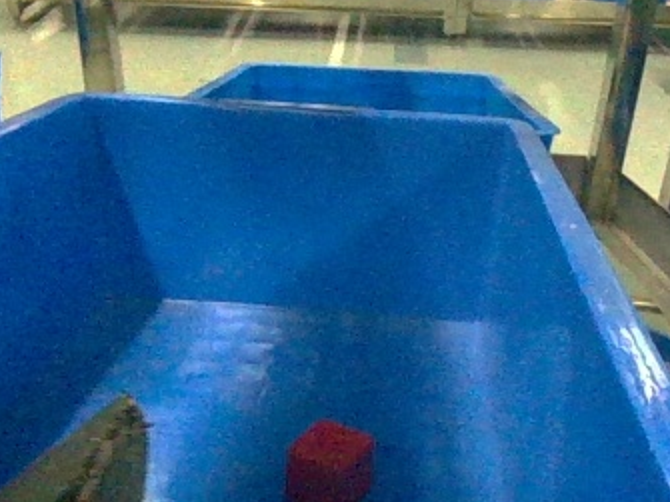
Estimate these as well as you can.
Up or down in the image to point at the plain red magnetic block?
Down

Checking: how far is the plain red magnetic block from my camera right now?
417 mm

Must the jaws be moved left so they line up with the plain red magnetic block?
Yep

